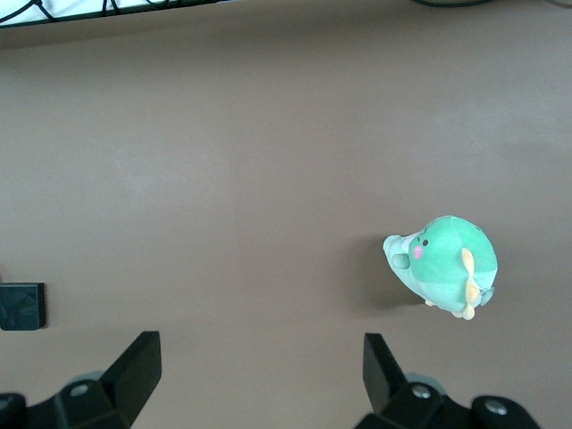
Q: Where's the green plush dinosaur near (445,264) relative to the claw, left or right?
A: Right
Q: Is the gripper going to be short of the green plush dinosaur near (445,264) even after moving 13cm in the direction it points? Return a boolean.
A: True
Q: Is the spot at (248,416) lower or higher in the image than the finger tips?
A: Lower
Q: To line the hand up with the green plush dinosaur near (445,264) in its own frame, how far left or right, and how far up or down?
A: 20.6cm to the right, 3.0cm down
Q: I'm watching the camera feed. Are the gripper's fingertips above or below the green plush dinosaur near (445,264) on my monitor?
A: Below
